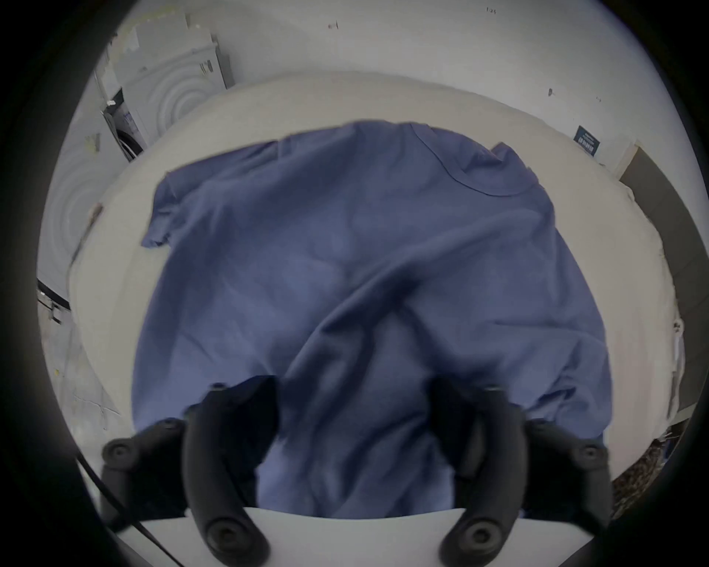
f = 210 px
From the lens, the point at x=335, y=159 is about 155 millimeters away.
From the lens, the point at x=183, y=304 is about 119 millimeters away.
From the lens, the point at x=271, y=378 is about 98 millimeters away.
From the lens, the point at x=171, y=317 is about 112 millimeters away.
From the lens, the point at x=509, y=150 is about 174 millimeters away.
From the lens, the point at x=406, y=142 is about 167 millimeters away.
